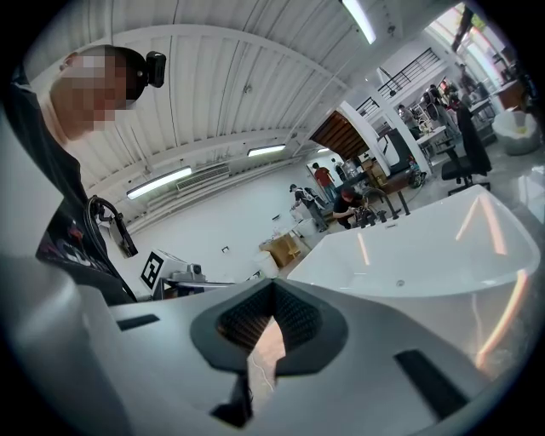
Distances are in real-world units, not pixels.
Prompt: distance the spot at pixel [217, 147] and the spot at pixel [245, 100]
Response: 0.90 metres.

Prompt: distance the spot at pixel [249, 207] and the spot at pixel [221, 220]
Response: 0.86 metres.

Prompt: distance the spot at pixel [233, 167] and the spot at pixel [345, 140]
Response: 3.76 metres.

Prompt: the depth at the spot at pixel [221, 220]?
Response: 3.14 metres.

